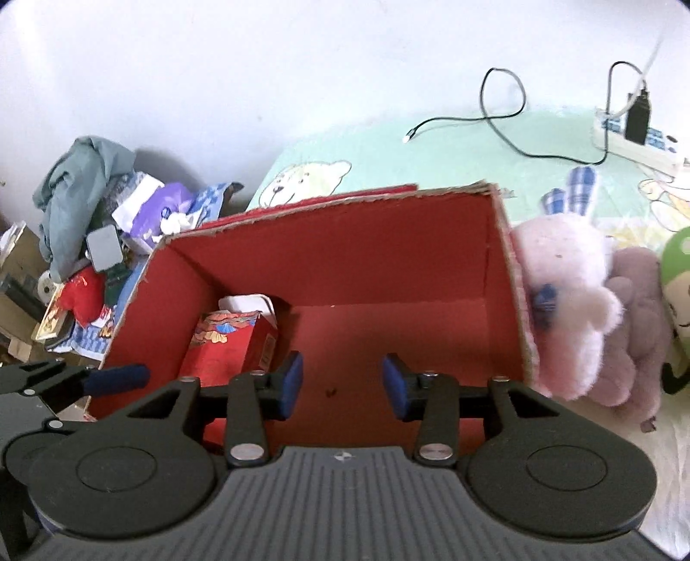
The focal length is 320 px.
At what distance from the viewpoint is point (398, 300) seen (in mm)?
306

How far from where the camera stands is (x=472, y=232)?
0.723 feet

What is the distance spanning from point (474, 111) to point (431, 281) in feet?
1.336

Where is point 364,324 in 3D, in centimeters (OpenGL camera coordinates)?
(2.0, -4.3, -30.5)

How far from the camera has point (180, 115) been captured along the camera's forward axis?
1.921 feet

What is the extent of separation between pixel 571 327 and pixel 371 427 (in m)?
0.170

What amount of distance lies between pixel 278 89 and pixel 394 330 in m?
0.500

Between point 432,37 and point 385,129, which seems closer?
point 432,37

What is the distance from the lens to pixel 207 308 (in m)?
0.331

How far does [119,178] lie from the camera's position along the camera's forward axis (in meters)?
0.566

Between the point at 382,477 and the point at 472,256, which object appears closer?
the point at 382,477

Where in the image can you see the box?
[345, 228]

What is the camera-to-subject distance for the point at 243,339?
27.8cm

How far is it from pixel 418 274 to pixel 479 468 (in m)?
0.228

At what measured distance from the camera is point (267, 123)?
59.1 cm

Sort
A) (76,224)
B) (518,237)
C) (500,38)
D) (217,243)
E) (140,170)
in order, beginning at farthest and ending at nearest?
(140,170)
(76,224)
(500,38)
(217,243)
(518,237)

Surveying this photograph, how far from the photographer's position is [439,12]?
360 millimetres

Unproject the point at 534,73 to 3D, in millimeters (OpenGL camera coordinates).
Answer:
(329, 355, -397)
